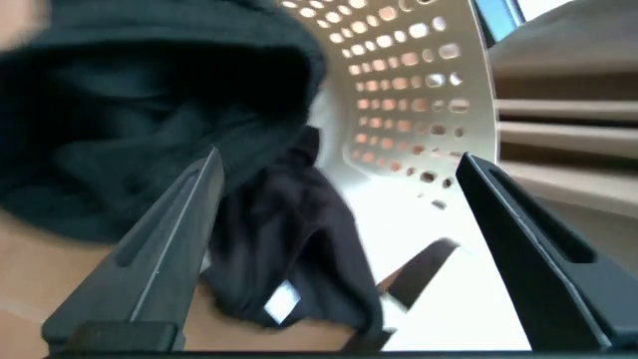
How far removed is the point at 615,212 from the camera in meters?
0.535

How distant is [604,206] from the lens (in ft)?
1.792

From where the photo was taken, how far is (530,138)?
65.1 cm

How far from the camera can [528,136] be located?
65.4cm

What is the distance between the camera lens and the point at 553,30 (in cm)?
57.0

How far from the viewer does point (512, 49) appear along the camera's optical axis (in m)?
0.636

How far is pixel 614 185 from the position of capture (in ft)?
1.762

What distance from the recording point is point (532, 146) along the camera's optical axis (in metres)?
0.660

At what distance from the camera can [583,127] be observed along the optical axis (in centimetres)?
57.5

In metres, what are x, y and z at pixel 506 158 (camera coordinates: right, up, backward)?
(0.417, 0.049, -0.707)
